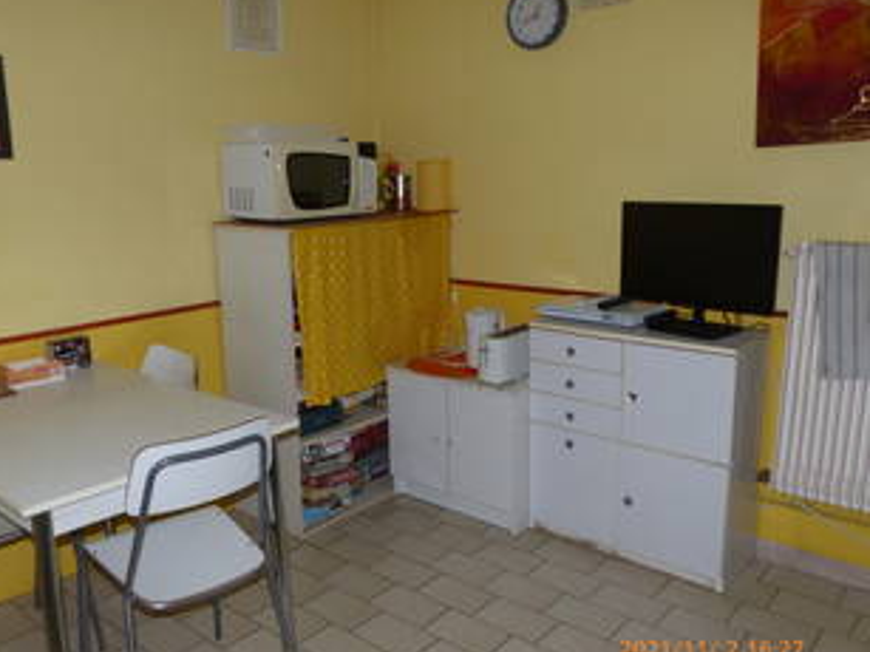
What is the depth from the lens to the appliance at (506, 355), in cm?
295.7
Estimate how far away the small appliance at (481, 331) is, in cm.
304.0
